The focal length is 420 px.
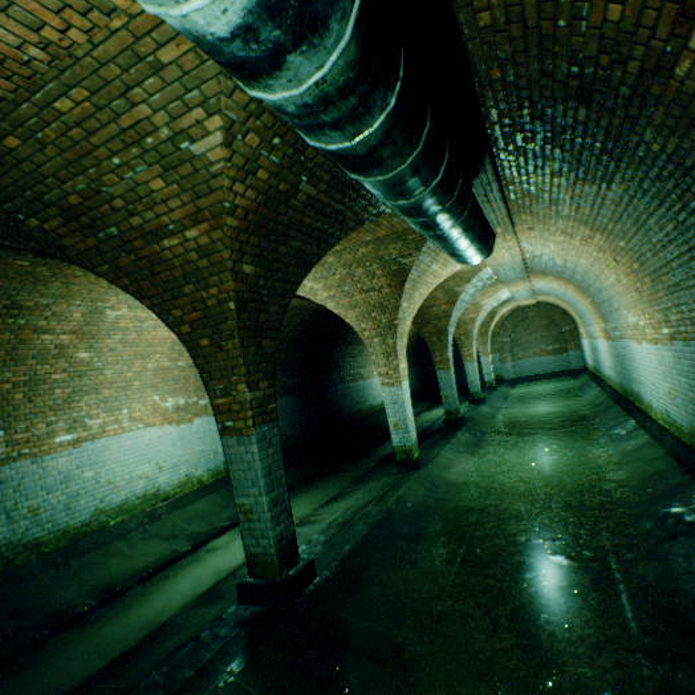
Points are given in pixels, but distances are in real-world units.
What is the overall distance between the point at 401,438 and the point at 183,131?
7.20 metres

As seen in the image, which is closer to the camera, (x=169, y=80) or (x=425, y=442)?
(x=169, y=80)

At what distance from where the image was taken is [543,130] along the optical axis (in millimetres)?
4206

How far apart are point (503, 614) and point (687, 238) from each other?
4.32 m

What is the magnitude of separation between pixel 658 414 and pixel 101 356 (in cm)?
1065

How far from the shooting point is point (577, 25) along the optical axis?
9.02 ft

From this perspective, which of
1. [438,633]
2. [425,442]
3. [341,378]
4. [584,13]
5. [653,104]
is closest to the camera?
[584,13]

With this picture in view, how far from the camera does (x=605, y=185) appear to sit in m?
4.92

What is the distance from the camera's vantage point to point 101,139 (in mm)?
3184

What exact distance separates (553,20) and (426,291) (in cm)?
684

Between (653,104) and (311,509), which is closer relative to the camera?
(653,104)

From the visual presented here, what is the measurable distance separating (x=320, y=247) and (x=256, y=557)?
3.56 metres

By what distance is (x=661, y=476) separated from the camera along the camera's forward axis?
20.8 feet

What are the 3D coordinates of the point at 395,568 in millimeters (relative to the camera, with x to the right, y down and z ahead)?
(614, 2805, 5199)

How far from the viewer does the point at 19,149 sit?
3.24 meters

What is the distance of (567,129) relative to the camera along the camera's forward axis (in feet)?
13.3

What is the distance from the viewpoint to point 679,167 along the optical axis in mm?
3624

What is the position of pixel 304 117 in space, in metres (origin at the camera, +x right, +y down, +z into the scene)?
(-0.19, -1.01, 1.95)

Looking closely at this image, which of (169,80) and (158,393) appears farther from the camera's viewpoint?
(158,393)

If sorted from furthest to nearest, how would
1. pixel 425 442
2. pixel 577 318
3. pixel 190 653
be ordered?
pixel 577 318 > pixel 425 442 > pixel 190 653

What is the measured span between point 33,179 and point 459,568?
5954 mm

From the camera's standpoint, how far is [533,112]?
3904mm

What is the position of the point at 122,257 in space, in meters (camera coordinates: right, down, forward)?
(-2.17, -0.85, 4.18)
